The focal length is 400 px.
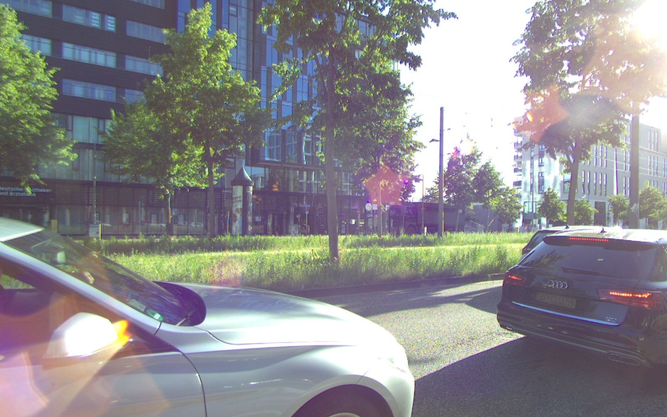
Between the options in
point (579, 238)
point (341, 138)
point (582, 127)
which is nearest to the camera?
point (579, 238)

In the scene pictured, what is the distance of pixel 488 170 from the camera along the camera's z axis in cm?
2875

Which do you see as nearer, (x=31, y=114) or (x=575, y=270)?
(x=575, y=270)

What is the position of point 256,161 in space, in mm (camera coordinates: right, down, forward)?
(-8921, -5257, 46518)

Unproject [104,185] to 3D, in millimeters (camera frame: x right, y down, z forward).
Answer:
(-22219, -2179, 38532)

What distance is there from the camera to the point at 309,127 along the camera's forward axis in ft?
28.8

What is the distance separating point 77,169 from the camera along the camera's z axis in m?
37.5

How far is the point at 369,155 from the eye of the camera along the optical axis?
846 inches

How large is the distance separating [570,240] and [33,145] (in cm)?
2833

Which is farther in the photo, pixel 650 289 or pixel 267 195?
pixel 267 195

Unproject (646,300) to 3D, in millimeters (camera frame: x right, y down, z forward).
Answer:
(2867, 805, 3704)

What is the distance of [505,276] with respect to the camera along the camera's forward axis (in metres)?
4.80

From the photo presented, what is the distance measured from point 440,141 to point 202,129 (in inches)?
627

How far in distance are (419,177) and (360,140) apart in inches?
706

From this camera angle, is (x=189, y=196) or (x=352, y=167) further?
(x=189, y=196)

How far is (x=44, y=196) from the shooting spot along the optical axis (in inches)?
1416

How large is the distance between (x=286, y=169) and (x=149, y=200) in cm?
1585

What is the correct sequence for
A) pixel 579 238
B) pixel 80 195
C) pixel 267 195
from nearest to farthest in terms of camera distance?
pixel 579 238 < pixel 80 195 < pixel 267 195

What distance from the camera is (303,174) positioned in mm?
55511

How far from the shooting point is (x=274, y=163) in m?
48.9

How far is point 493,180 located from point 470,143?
54.9ft

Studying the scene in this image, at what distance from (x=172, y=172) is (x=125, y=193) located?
54.1 ft

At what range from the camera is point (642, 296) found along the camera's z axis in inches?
146
